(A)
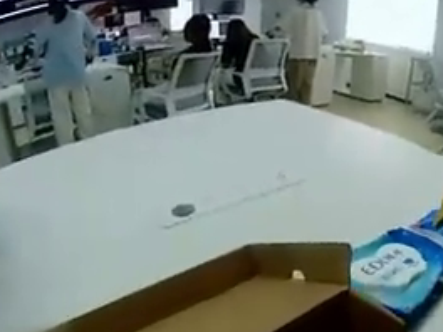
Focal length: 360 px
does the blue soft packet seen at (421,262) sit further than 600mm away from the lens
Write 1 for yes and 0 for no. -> 0
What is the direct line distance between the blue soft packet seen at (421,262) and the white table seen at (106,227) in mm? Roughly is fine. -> Approx. 473mm.
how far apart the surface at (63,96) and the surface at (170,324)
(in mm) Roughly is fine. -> Approx. 2602mm.
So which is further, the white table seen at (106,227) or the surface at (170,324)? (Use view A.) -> The white table seen at (106,227).
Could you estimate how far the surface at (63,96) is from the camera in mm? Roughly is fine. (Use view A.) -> Approx. 2527mm.
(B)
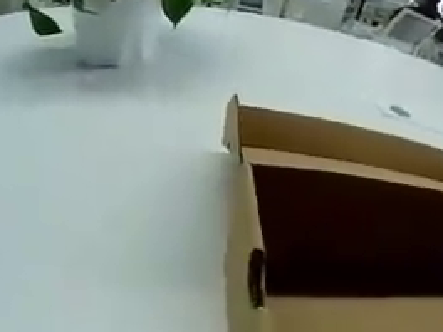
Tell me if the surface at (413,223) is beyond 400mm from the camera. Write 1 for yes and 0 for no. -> 0
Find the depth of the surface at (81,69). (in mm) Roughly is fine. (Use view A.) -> Approx. 2520mm.
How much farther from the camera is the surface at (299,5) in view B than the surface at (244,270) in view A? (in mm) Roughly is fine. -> 2173mm.
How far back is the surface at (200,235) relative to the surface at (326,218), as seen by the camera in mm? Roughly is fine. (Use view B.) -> Approx. 60mm.
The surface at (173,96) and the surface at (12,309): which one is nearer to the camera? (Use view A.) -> The surface at (12,309).
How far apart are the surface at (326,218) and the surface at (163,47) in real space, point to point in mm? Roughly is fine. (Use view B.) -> Approx. 518mm.
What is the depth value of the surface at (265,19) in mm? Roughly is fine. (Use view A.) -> Approx. 6103mm.
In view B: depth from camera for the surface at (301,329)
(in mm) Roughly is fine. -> Approx. 200mm.
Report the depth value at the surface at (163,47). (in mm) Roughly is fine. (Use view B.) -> Approx. 626mm.
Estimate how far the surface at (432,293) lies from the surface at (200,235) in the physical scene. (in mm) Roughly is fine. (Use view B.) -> Approx. 196mm.
